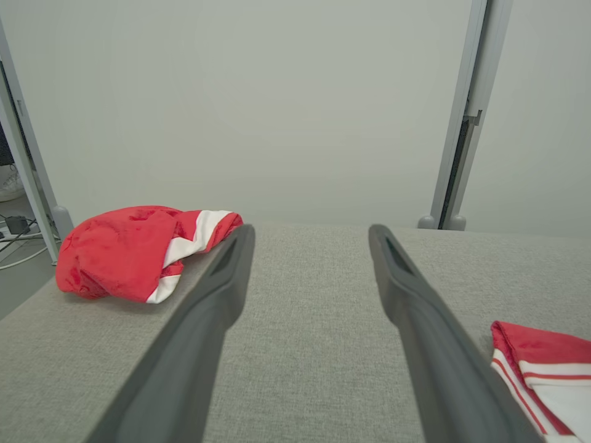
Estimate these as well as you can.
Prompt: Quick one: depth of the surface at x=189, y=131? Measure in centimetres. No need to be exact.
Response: around 71 centimetres

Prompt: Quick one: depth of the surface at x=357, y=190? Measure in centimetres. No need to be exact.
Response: around 73 centimetres

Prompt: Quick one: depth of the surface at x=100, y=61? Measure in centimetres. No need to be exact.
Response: around 66 centimetres

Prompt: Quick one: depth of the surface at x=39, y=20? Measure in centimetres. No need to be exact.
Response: around 64 centimetres

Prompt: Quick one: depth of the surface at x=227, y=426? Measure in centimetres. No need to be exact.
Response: around 19 centimetres

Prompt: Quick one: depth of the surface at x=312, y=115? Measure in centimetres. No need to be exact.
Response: around 67 centimetres

